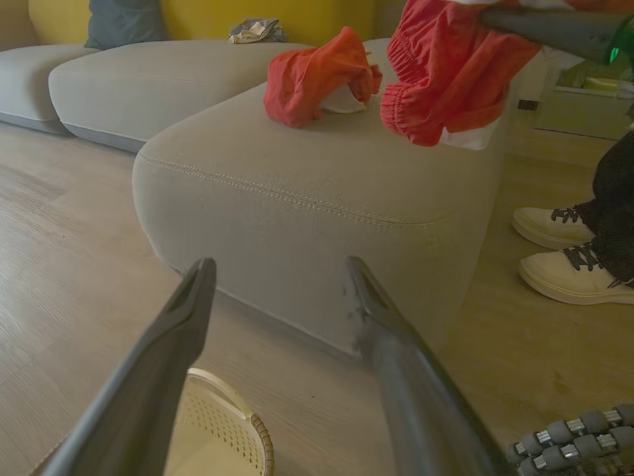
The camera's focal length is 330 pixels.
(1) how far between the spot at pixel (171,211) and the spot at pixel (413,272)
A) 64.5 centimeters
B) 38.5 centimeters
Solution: B
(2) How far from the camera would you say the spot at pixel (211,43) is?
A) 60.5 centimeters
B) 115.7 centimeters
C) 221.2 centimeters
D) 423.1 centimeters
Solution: B
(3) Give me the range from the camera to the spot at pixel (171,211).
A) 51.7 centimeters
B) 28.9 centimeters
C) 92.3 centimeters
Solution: A
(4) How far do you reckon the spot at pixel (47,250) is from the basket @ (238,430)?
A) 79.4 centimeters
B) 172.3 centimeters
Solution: A
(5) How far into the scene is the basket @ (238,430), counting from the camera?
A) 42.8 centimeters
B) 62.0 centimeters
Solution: A
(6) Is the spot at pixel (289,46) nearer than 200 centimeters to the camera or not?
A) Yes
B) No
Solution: A
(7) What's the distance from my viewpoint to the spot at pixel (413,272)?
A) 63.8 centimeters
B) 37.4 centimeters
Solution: B
